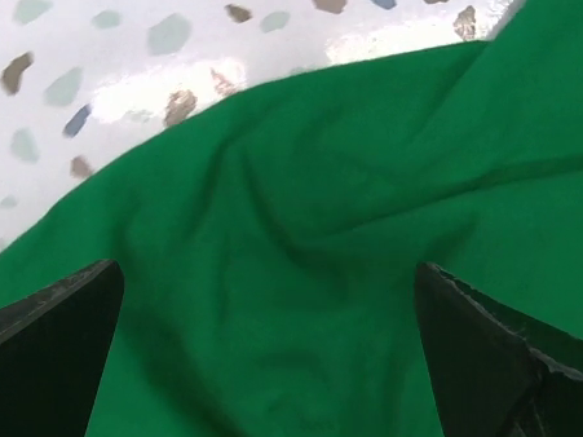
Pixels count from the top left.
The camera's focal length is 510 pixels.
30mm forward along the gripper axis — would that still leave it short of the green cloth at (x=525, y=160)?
Yes.

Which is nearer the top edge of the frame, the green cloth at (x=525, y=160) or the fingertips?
The green cloth at (x=525, y=160) is nearer the top of the frame than the fingertips.

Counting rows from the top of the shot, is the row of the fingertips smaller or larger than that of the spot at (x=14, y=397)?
The row number is smaller for the fingertips.

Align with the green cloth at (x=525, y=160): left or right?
Confirmed: right.

